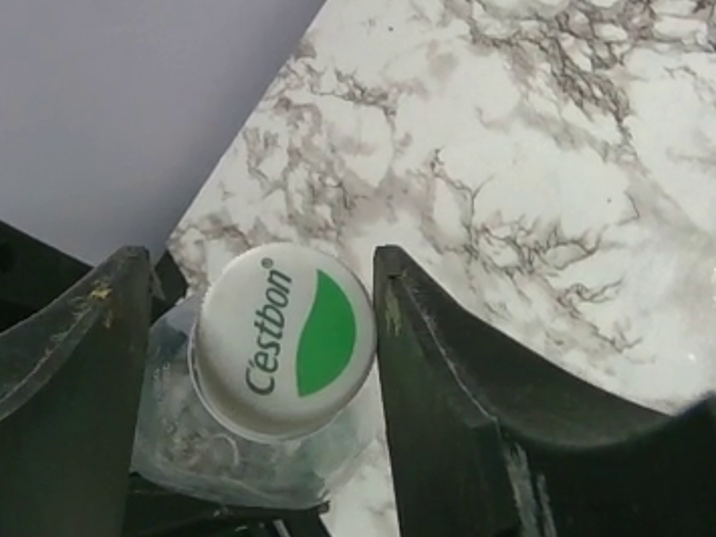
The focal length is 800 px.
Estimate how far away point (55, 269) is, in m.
0.230
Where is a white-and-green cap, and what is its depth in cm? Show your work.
Position in the image: (283, 340)
Endpoints: (283, 245), (283, 439)
Apparent size = 439 - 245 = 194 px
Physical size ≈ 3.3 cm
Depth = focal length · physical size / apparent size = 800 · 3.3 / 194 = 13.6 cm
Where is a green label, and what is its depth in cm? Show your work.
Position in the image: (329, 338)
Endpoints: (314, 392), (341, 291)
Apparent size = √((341 - 314)² + (392 - 291)²) = 105 px
Physical size ≈ 1.8 cm
Depth = focal length · physical size / apparent size = 800 · 1.8 / 105 = 13.7 cm
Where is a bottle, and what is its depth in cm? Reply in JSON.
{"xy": [257, 410], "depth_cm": 13.4}
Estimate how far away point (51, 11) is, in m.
0.669
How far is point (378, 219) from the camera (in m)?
0.550
